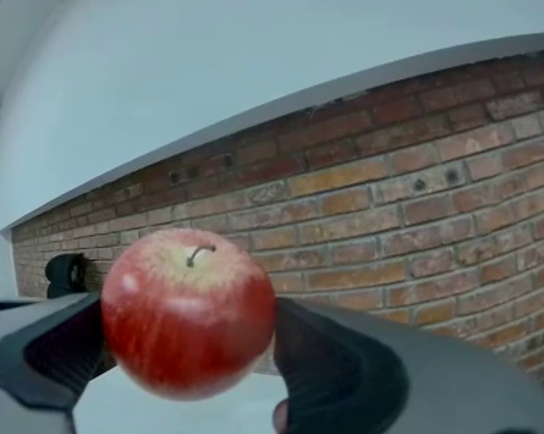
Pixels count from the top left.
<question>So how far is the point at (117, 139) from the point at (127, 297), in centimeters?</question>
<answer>That's roughly 67.9 cm.</answer>
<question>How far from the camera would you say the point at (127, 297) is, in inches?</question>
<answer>2.3 in, roughly.</answer>
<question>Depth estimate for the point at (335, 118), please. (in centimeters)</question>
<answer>Depth: 52.7 cm.</answer>
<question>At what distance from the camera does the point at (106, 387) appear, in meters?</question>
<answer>Somewhere near 0.444 m.</answer>
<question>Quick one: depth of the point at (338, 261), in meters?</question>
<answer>Estimated at 0.547 m.</answer>
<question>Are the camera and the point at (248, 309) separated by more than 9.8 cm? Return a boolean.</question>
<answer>false</answer>
